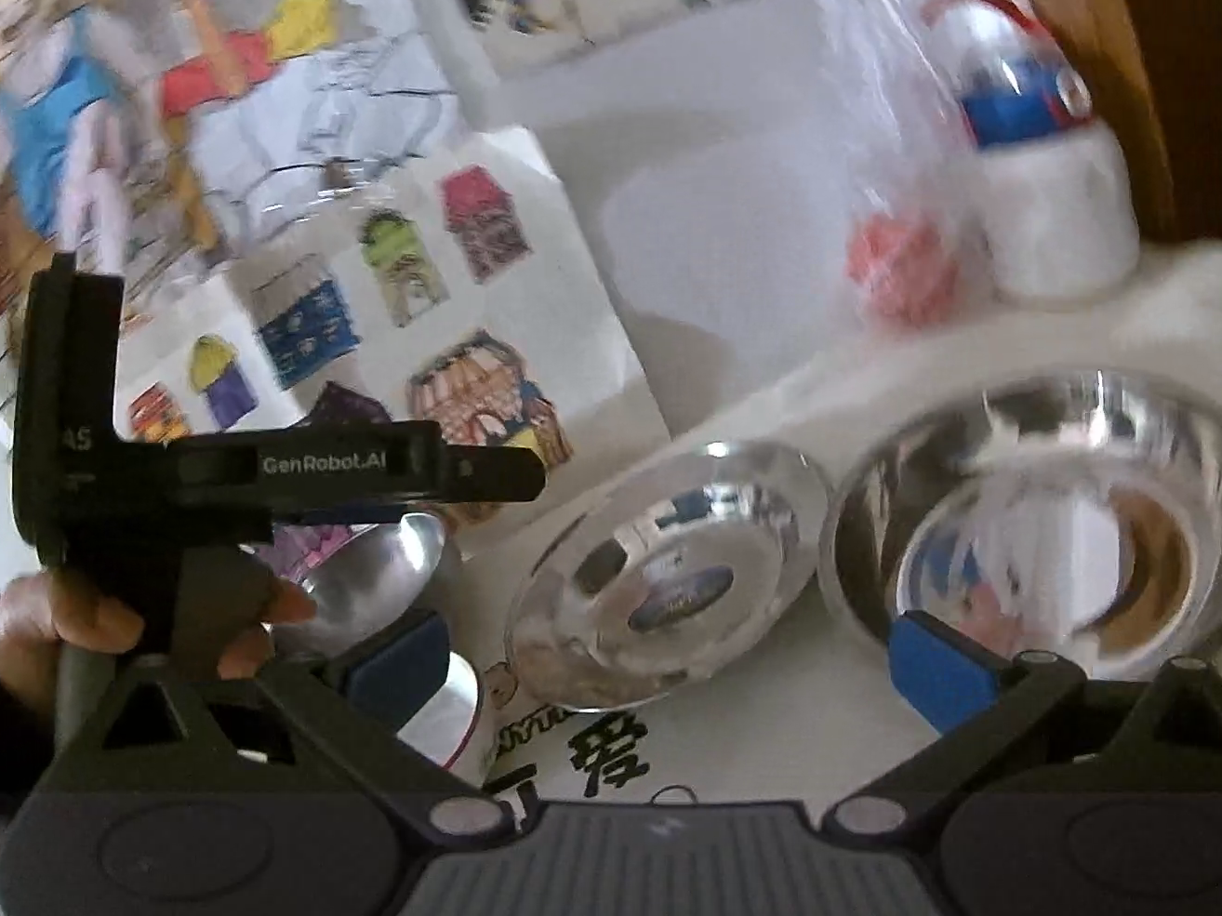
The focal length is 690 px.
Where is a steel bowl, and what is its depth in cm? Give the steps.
Pixel: (695, 556)
Opposite edges: (526, 689), (814, 465)
Size in pixels = sqrt((814 - 526)^2 + (689 - 465)^2) = 365 px
Physical size: about 16.7 cm
Distance = focal length * physical size / size in pixels = 690 * 16.7 / 365 = 31.6 cm
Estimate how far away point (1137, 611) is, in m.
0.181
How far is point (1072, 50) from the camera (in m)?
0.352
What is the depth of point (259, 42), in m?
0.291
